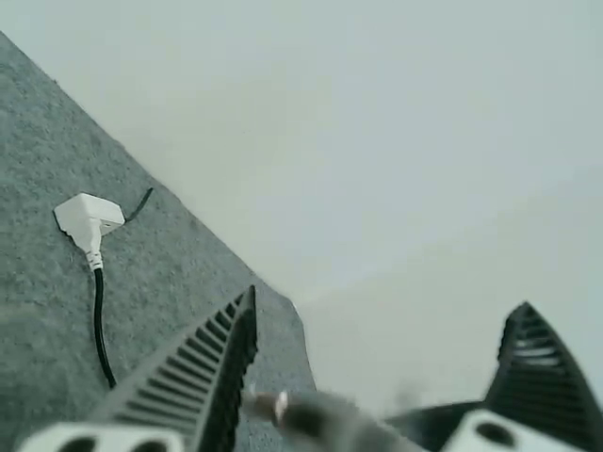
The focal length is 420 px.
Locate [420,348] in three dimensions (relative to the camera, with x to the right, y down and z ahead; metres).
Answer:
(0.200, 0.201, 0.702)

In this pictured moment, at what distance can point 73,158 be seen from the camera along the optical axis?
0.386 m

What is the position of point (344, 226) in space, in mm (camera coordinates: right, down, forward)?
(72, -1, 684)

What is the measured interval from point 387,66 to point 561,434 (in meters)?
0.467

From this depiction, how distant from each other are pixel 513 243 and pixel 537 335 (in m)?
0.668

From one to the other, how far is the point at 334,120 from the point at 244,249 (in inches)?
10.08

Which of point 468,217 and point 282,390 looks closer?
point 282,390

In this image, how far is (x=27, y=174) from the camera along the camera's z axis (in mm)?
320

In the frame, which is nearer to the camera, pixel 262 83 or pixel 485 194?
pixel 262 83

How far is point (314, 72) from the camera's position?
471 millimetres

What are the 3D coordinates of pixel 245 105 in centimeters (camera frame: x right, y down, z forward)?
(-6.1, -13.7, 48.2)

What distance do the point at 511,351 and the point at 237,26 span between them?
0.406 metres

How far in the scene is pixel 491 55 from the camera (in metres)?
0.506

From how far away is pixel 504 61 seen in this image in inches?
20.34

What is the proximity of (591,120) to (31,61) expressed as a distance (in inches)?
28.35

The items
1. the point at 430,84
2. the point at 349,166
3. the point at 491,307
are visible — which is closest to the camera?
the point at 430,84

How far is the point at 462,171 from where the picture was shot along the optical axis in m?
0.651

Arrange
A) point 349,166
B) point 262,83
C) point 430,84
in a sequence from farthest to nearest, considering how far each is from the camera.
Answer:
1. point 349,166
2. point 430,84
3. point 262,83

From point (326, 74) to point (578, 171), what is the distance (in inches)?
19.88

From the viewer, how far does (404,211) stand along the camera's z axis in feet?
2.267

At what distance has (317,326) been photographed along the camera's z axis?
789 mm

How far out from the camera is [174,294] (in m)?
0.442

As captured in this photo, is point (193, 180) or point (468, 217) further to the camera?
point (468, 217)
